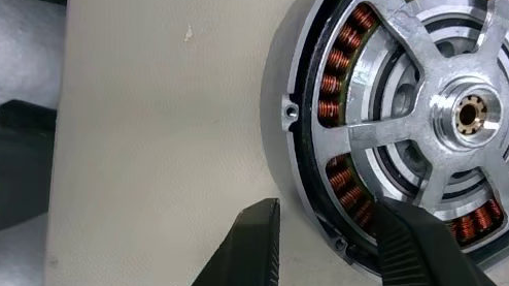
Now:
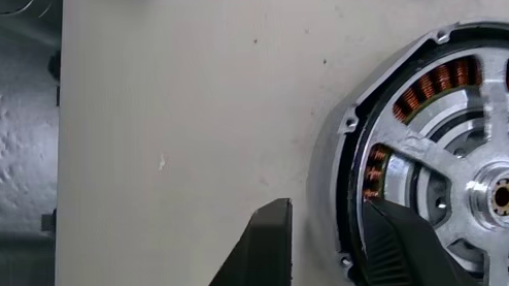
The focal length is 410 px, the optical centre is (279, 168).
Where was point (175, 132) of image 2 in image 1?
[196, 10]
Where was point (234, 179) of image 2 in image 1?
[253, 73]
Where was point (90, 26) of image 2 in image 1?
out of view
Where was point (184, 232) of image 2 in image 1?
[194, 124]
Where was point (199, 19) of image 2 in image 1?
out of view
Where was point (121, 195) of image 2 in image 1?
[127, 72]
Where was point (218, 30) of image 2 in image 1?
out of view
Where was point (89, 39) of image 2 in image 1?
out of view
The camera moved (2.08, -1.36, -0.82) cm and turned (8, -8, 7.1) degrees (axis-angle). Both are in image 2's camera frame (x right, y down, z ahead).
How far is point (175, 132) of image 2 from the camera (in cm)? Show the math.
In image 1: (196, 10)
Lens distortion: small
Without the rotation = (196, 10) rotated by (-8, 8, -7.1) degrees = (242, 82)
Disparity in x = 242 - 175 = 67 px
Pixels from centre = 242 - 279 = -37 px
Depth = (focal length * move right - pixels from centre * move ahead) / disparity = (410 * 2.08 - (-37) * (-0.82)) / 67 = (852.8 - 30.34) / 67 = 822.46 / 67 = 12.3 cm
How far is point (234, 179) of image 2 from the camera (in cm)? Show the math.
In image 1: (253, 73)
Lens distortion: small
Without the rotation = (253, 73) rotated by (-8, 8, -7.1) degrees = (302, 132)
Disparity in x = 302 - 234 = 68 px
Pixels from centre = 302 - 279 = 23 px
Depth = (focal length * move right - pixels from centre * move ahead) / disparity = (410 * 2.08 - 23 * (-0.82)) / 68 = (852.8 - (-18.86)) / 68 = 871.66 / 68 = 12.8 cm
